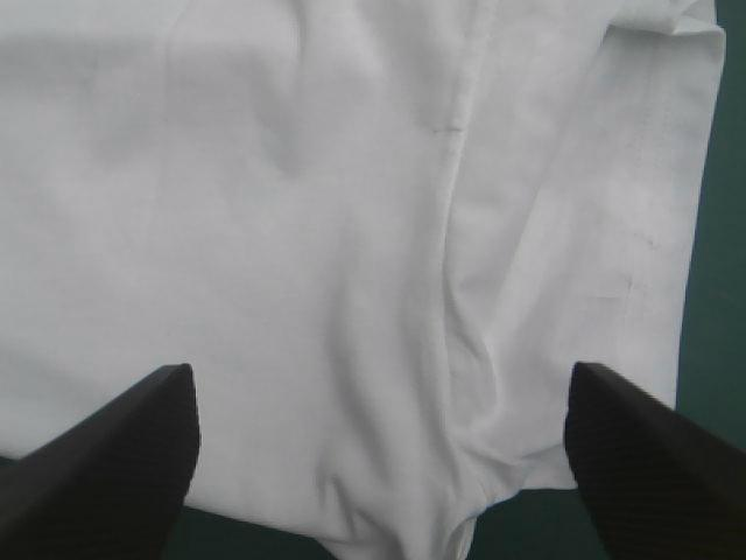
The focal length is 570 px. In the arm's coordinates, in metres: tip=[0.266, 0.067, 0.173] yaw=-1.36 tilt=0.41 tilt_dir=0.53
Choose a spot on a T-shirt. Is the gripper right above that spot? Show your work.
T-shirt: pixel (381, 210)
Going straight down, the gripper lands at: (408, 347)
Gap right in the image ≈ -0.010 m
Gap up in the image ≈ 0.051 m
Image right, in the arm's axes = (cos(yaw), sin(yaw)) = (cos(-1.36), sin(-1.36)) = (0.209, -0.978)
Image up, in the arm's axes = (-sin(yaw), cos(yaw)) = (0.978, 0.209)
Move = gap right × image right + gap up × image up = -0.010 × (0.209, -0.978) + 0.051 × (0.978, 0.209) = (0.048, 0.020) m
Target = tip + move = (0.266, 0.067) + (0.048, 0.020) = (0.314, 0.087) m
Distance to move = √(0.048² + 0.020²) = 0.052 m
Lined up (within 0.02 m)? 0.052 ≥ 0.02, so no
